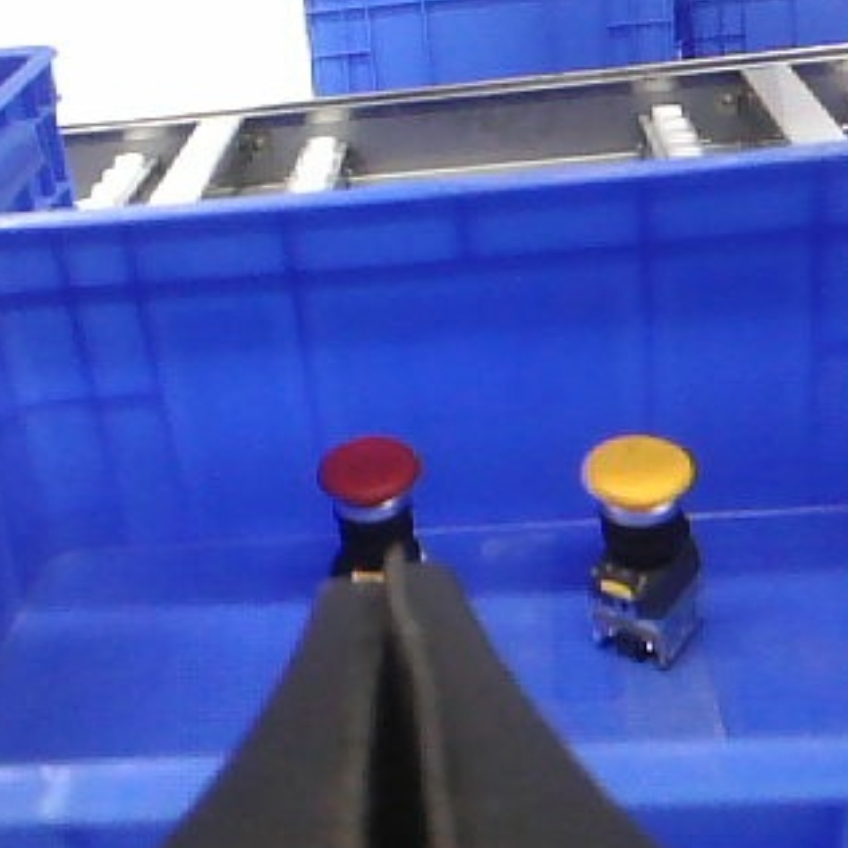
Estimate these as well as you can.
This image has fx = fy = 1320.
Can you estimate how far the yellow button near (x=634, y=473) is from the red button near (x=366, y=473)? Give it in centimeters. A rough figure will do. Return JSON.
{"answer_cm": 10}
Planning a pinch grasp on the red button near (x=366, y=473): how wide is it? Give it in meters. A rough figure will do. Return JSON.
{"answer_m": 0.04}
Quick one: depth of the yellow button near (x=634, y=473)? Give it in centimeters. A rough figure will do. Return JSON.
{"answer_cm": 47}
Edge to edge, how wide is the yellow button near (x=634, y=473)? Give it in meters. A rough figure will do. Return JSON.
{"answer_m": 0.04}
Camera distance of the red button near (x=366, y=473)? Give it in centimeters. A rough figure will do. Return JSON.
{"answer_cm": 49}
